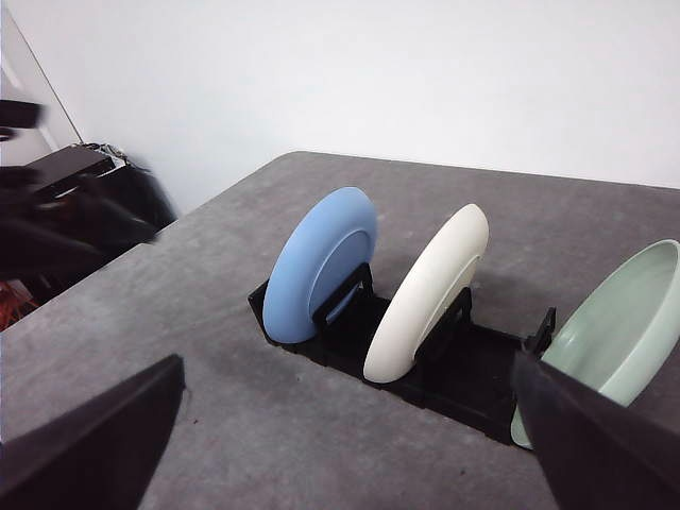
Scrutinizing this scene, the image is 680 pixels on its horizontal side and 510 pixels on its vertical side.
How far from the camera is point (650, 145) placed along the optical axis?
0.666 m

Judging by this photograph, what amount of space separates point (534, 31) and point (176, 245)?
69.0 centimetres

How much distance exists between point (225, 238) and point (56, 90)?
126.5 centimetres

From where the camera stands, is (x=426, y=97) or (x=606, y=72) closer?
(x=606, y=72)

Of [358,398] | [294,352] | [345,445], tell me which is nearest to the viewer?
[345,445]

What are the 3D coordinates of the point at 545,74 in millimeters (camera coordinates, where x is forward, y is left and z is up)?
(697, -283, 258)

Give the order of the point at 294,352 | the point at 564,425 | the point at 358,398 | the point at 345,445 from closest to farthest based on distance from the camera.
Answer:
1. the point at 564,425
2. the point at 345,445
3. the point at 358,398
4. the point at 294,352

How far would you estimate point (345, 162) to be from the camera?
1026mm

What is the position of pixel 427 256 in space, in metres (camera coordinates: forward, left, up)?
(0.387, -0.063, -0.002)

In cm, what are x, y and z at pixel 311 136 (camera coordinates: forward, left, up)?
(107.4, 8.4, 26.2)

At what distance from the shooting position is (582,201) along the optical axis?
70.2 centimetres

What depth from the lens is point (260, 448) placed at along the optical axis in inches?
19.29

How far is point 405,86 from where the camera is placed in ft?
2.797

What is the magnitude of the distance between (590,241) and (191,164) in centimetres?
116.3

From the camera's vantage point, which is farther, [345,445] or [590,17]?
[590,17]

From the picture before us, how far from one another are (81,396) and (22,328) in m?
0.261

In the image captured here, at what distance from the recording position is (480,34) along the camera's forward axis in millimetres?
720

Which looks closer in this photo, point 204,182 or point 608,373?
point 608,373

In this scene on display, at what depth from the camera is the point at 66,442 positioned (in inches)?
3.18

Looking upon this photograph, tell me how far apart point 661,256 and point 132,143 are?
63.00 inches

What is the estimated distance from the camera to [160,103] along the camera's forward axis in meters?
1.330

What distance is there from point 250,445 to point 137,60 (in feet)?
3.737

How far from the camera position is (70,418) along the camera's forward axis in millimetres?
88
